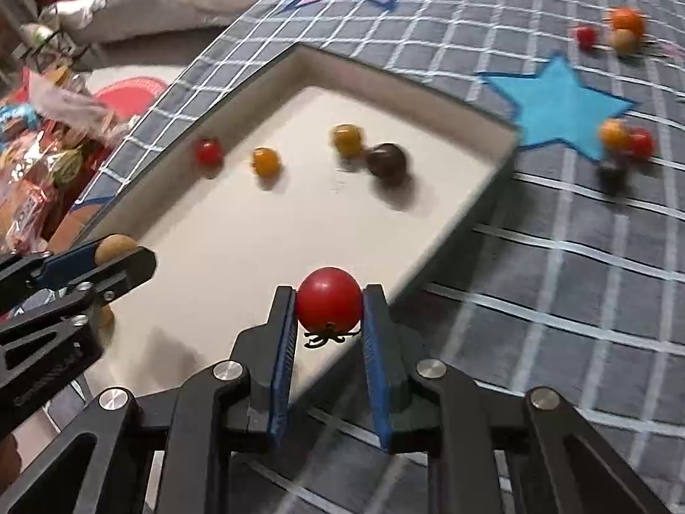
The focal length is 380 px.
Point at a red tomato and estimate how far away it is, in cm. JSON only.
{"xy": [330, 298], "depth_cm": 11.1}
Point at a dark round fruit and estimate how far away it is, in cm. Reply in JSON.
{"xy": [385, 161], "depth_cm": 22.2}
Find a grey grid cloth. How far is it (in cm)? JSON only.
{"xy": [581, 295], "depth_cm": 16.4}
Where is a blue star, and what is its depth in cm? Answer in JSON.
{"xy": [560, 108], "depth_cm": 23.3}
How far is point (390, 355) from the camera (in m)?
0.08
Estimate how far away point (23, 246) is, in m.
0.52
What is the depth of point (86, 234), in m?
0.26
